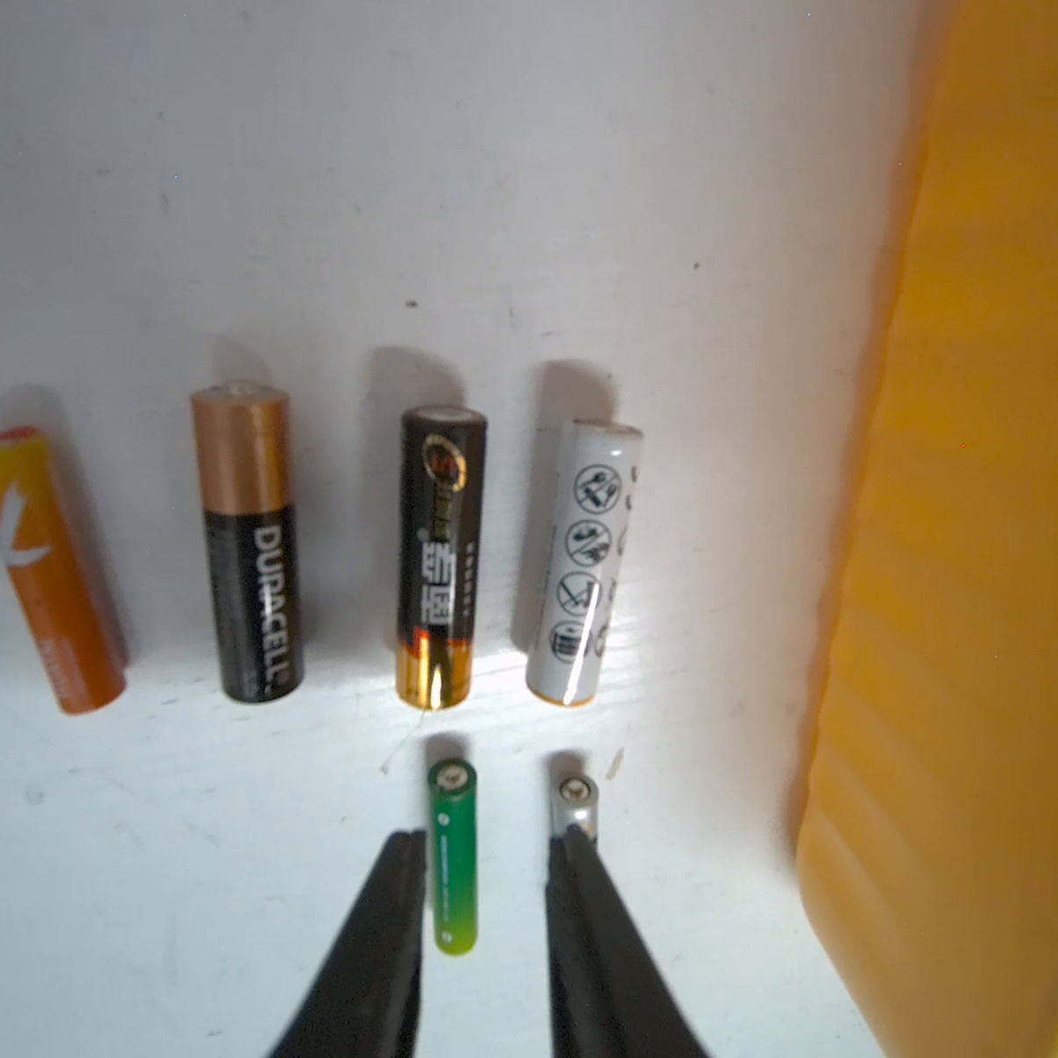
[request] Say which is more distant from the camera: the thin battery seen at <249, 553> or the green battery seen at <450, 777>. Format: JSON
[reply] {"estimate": "green battery"}
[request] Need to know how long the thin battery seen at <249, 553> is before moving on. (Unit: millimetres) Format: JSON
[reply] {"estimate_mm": 48}
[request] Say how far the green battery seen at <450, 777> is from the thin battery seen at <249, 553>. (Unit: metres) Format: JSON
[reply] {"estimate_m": 0.061}
